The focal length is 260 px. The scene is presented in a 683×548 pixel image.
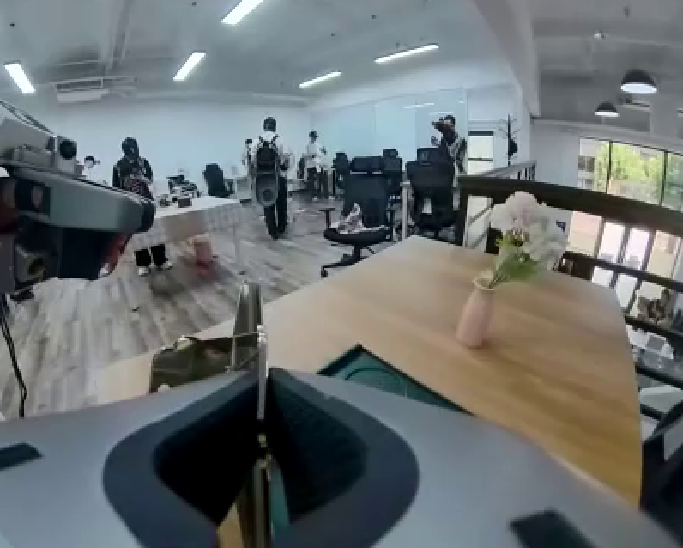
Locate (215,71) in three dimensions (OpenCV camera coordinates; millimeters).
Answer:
(-2432, -4313, 4043)

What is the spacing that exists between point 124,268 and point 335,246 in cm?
271.1

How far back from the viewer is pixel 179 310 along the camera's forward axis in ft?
6.087

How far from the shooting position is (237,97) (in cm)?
465.8

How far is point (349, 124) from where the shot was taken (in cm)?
536.2

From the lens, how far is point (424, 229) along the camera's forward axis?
2.780 metres

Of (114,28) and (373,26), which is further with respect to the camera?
(373,26)

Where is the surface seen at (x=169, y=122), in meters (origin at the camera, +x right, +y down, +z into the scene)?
(-3.393, -3.121, 3.954)

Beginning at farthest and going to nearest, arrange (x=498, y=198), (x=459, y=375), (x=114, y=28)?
1. (x=114, y=28)
2. (x=498, y=198)
3. (x=459, y=375)

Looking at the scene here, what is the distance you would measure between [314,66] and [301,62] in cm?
33.3

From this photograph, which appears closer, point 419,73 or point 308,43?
point 308,43

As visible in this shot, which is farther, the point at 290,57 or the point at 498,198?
the point at 290,57

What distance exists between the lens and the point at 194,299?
200.8 cm

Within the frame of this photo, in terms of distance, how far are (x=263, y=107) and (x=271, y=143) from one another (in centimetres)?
313.9

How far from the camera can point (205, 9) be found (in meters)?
2.214

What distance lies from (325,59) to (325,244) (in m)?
4.425

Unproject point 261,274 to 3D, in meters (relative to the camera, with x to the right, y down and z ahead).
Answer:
(-0.791, 0.008, 2.515)

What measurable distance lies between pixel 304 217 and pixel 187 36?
3.855m

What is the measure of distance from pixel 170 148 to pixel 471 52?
6089 millimetres

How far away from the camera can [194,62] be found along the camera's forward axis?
9.001 feet

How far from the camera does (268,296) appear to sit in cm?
213.0

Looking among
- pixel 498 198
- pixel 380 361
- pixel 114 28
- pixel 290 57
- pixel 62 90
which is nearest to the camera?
pixel 380 361

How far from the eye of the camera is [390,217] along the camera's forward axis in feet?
8.680
